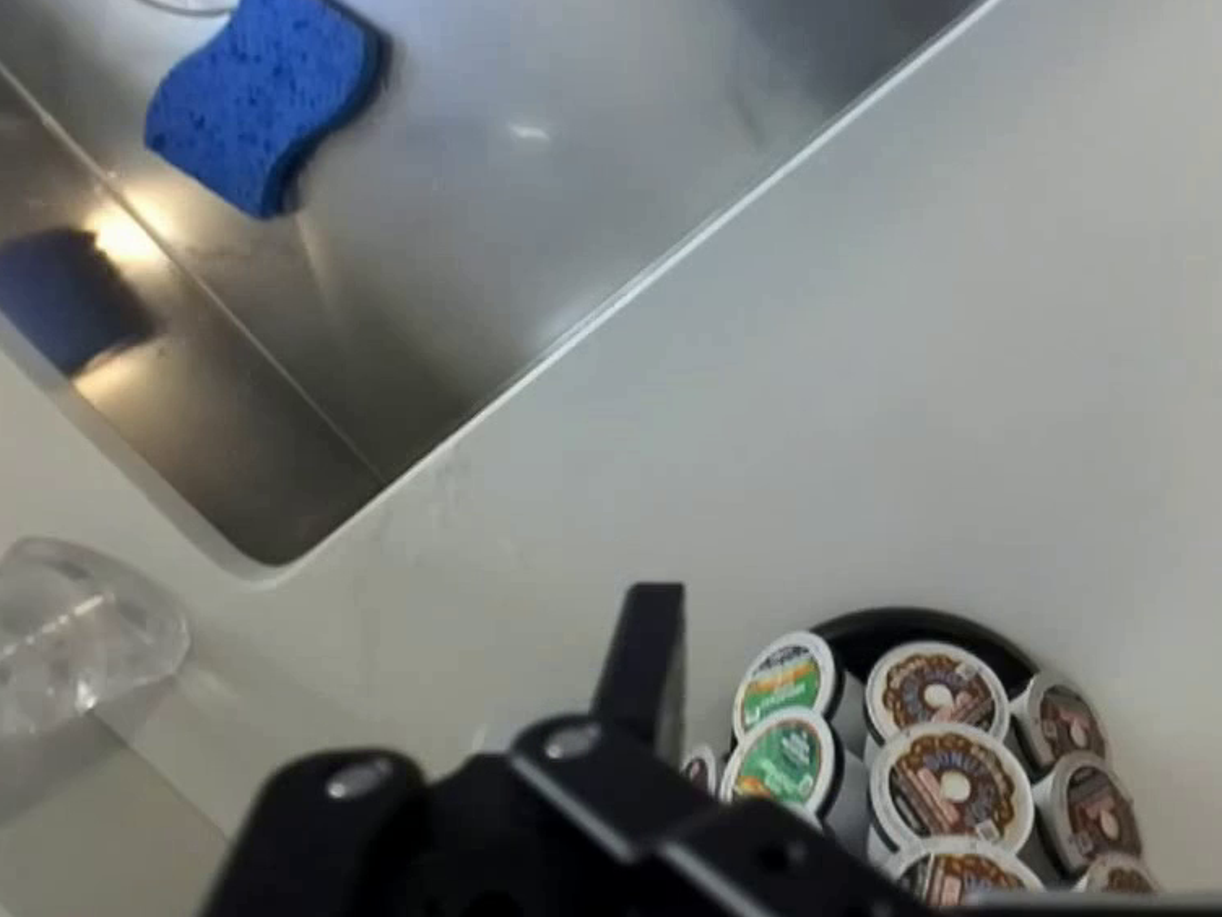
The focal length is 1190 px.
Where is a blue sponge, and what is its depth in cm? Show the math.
Pixel: (254, 98)
Edges: (200, 179), (328, 2)
Size in pixels = √((328 − 200)² + (179 − 2)²) = 218 px
Physical size ≈ 11.4 cm
Distance from the camera = focal length × physical size ÷ size in pixels = 1190 × 11.4 ÷ 218 = 62.2 cm
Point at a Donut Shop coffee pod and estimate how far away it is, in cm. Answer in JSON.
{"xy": [933, 683], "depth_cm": 42.2}
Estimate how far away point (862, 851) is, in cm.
37.6
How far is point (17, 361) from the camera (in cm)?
49.9
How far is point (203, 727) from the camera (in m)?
0.55
